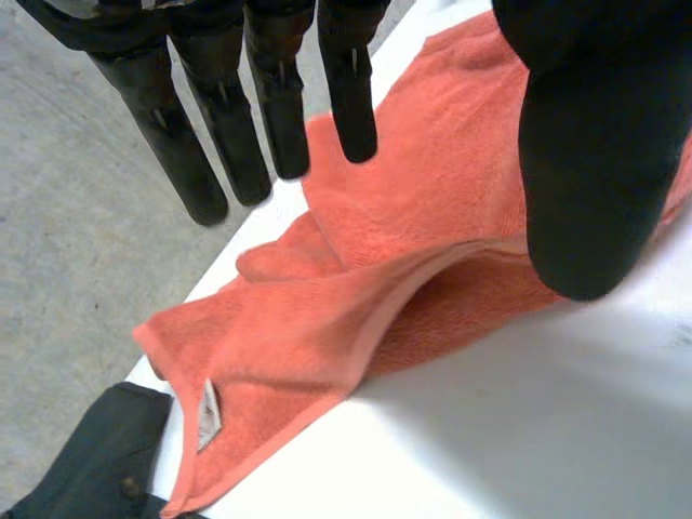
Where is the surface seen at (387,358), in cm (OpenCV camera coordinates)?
(2.3, 5.4, 23.9)

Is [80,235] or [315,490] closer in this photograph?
[315,490]

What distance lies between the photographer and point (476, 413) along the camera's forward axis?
188 millimetres

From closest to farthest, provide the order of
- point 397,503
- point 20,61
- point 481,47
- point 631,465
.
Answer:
1. point 631,465
2. point 397,503
3. point 481,47
4. point 20,61

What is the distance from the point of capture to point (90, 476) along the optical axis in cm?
32.7

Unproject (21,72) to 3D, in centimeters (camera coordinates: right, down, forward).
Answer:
(-44.1, -25.8, 57.0)

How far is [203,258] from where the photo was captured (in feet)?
2.33

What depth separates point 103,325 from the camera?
2.107 ft

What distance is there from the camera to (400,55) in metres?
0.66

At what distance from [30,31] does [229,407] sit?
1.967ft

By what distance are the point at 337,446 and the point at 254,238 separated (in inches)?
16.52

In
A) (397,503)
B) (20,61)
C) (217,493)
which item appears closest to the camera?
(397,503)

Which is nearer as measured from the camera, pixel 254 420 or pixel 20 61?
pixel 254 420

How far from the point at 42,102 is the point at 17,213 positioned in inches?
6.24

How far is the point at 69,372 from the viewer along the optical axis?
625mm

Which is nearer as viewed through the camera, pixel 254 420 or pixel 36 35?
pixel 254 420

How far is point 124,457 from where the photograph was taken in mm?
343

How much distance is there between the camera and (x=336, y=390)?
25.3cm

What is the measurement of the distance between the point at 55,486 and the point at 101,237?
0.38 meters

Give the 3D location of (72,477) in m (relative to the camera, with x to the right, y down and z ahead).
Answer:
(-0.228, 0.179, 0.350)

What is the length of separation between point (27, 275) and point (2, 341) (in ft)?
0.31

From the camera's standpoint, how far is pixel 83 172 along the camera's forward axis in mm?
614

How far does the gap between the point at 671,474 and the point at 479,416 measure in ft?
0.23
